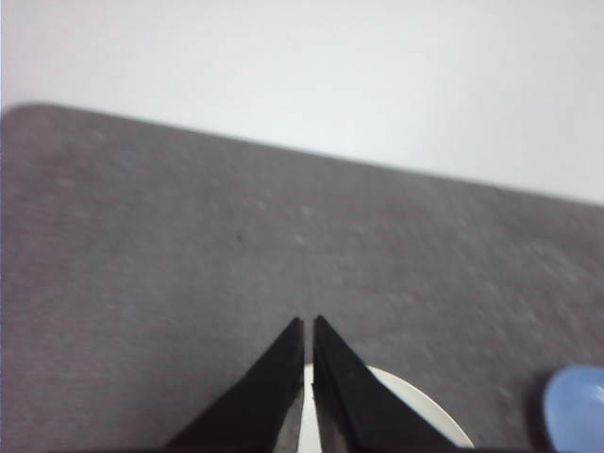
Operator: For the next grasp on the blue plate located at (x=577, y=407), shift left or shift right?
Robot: Right
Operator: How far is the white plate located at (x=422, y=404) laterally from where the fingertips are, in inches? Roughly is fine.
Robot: Right 4 in
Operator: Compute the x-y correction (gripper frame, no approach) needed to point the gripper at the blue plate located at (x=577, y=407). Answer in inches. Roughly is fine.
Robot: Right 10 in, then down 10 in
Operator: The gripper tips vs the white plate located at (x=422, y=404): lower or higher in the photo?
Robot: Higher
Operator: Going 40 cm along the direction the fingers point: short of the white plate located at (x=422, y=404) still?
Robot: No
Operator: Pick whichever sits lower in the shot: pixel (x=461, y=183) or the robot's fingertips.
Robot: The robot's fingertips
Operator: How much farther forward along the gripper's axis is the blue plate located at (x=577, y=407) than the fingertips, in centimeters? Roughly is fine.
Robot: 23 cm
